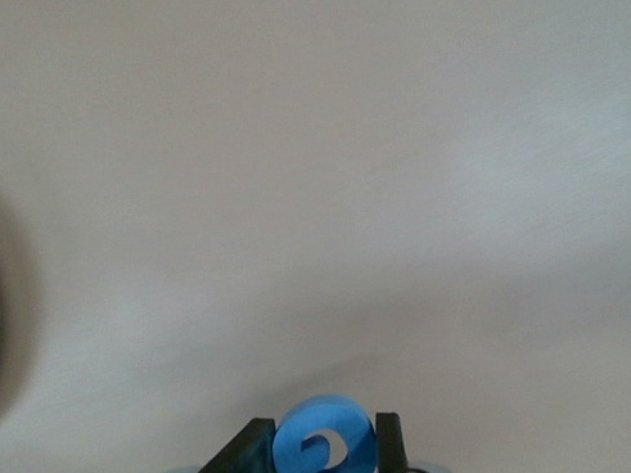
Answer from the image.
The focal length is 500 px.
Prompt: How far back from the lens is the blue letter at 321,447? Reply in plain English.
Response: About 0.154 metres.

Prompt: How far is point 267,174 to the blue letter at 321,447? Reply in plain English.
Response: My estimate is 0.163 metres.

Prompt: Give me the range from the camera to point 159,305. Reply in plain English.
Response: The depth is 0.295 metres.

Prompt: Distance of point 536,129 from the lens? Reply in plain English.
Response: 0.246 metres, roughly.

